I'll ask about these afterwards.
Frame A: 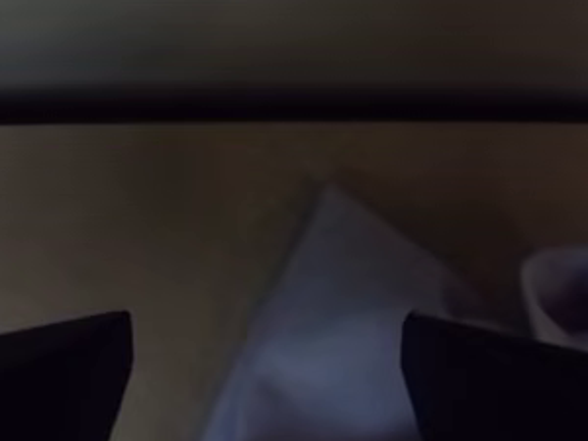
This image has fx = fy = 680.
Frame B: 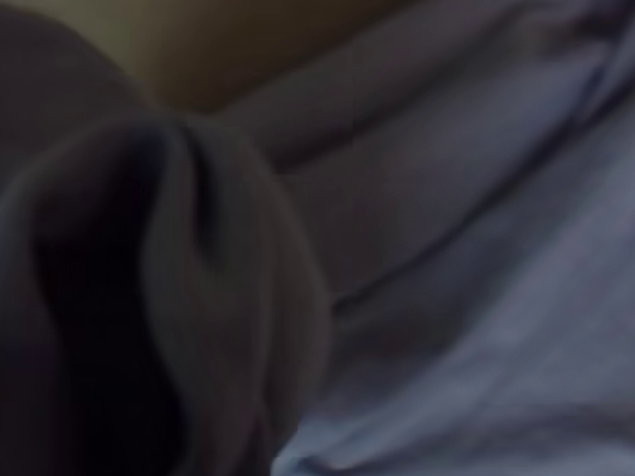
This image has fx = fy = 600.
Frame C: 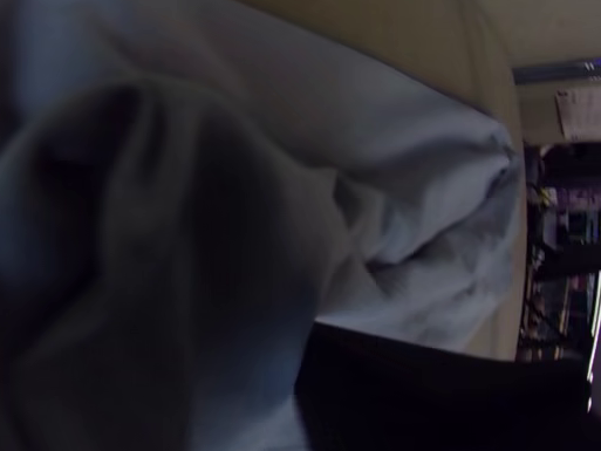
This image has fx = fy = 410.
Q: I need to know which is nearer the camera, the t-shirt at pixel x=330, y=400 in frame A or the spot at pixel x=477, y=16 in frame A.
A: The t-shirt at pixel x=330, y=400 in frame A is nearer.
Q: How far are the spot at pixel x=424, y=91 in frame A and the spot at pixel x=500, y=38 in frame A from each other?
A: approx 3.1 cm
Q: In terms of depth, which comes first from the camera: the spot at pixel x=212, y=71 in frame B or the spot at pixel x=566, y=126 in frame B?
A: The spot at pixel x=566, y=126 in frame B.
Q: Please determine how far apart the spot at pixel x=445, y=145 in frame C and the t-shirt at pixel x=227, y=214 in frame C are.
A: I get 20.5 cm.
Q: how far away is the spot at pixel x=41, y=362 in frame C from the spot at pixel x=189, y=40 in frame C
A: Close to 10.5 cm.
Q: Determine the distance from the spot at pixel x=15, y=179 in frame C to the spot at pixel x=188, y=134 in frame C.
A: I'd say 4.3 cm.
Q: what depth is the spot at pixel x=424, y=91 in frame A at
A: That's 20.4 cm.
